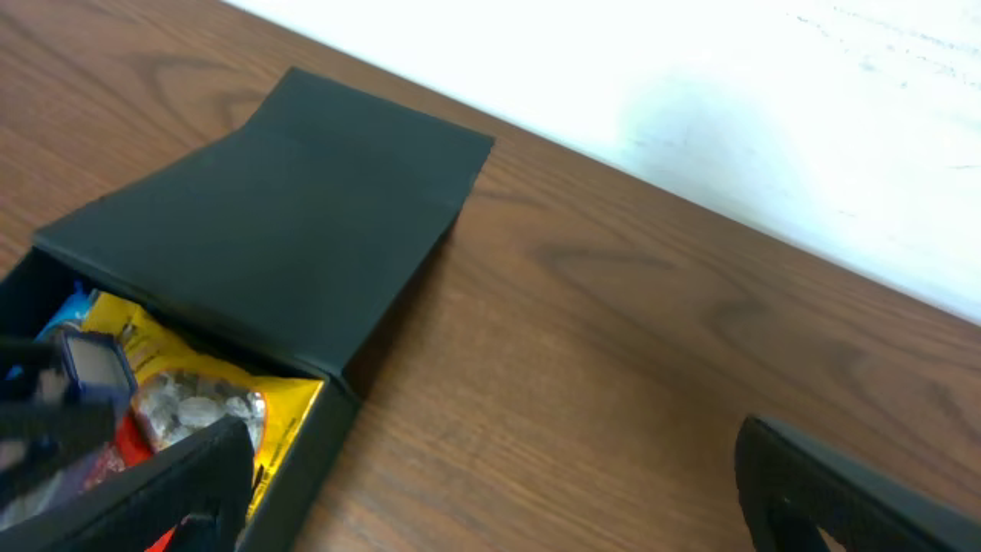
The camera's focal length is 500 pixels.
Vertical direction in the photo, the yellow packet to the box at [267, 243]: up.
Keeping the gripper fixed, to line up with it the box at [267, 243] would have to be pushed in this view to the right.
As viewed by the camera, the gripper fingers sit, relative to the yellow packet, on the right.
